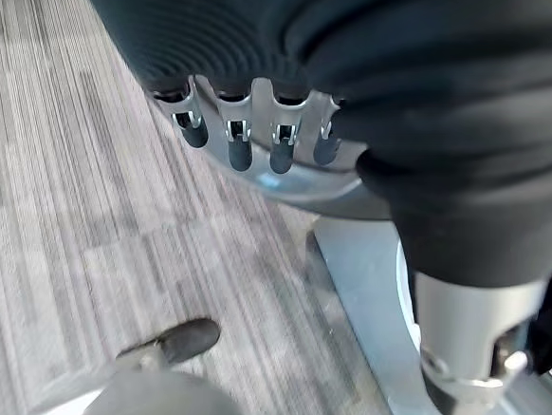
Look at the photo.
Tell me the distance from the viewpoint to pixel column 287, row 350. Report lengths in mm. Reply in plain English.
From the lens, pixel column 287, row 350 is about 553 mm away.

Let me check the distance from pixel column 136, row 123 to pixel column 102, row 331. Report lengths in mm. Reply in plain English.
Pixel column 102, row 331 lies at a distance from pixel column 136, row 123 of about 418 mm.

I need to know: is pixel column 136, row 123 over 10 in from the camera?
Yes.

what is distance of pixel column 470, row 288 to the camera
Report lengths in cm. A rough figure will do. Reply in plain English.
Seen from the camera, pixel column 470, row 288 lies at a depth of 6 cm.

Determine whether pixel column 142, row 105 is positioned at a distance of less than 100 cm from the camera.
Yes.

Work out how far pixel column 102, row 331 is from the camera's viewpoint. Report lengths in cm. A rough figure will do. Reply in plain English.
From the lens, pixel column 102, row 331 is about 50 cm away.

